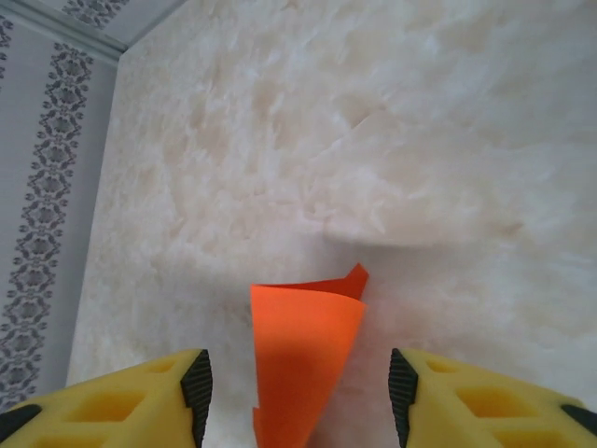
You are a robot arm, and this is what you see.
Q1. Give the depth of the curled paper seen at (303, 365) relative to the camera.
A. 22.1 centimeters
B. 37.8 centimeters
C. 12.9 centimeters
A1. A.

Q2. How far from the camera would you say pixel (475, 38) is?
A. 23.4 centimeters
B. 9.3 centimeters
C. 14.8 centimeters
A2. A.

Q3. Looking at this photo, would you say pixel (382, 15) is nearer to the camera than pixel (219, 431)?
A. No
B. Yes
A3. B.

